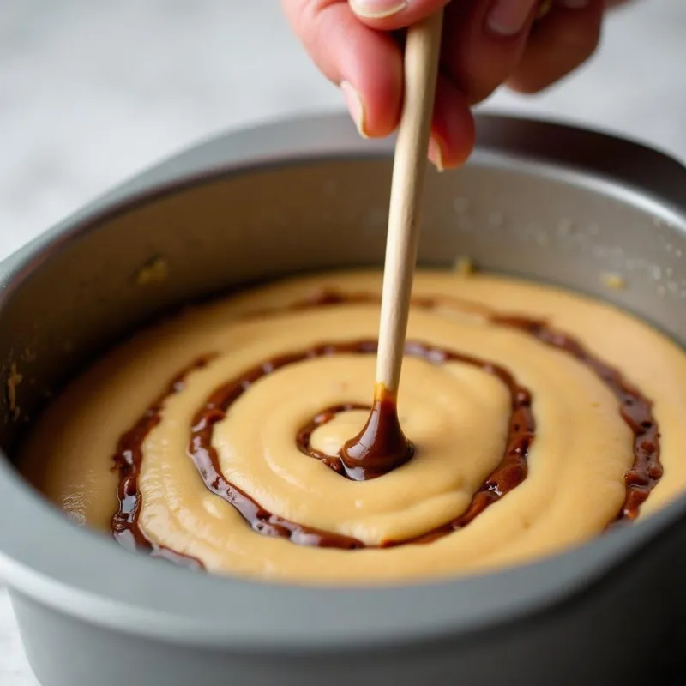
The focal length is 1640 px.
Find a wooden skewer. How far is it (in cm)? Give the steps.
Location: (407, 196)
Edge pixels: (387, 392), (430, 16)
Apparent span = √((430 - 387)² + (392 - 16)²) = 378 px
Actual span ≈ 9.5 cm
Distance = focal length × actual span / apparent span = 1640 × 9.5 / 378 = 41.2 cm
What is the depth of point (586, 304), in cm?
50.8
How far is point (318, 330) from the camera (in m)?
0.496
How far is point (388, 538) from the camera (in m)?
0.405
